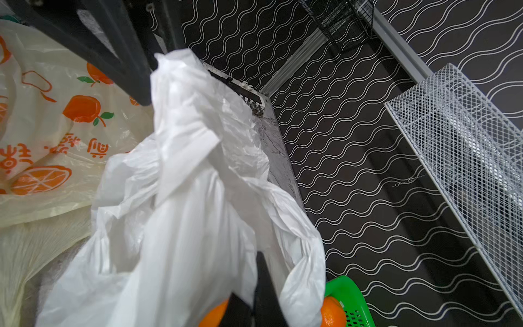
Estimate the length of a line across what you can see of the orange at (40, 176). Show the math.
Physical span: about 3.1 cm
Endpoints: (38, 166), (43, 191)
Apparent span = sqrt((43 - 38)^2 + (191 - 166)^2) = 25 px
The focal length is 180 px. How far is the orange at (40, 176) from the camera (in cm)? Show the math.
Depth = focal length * physical span / apparent span = 180 * 3.1 / 25 = 22.3 cm
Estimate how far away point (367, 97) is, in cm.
52.8
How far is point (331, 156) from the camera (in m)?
0.578
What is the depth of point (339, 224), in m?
0.532
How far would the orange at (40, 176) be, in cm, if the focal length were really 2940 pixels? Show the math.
Depth = focal length * physical span / apparent span = 2940 * 3.1 / 25 = 364.6 cm
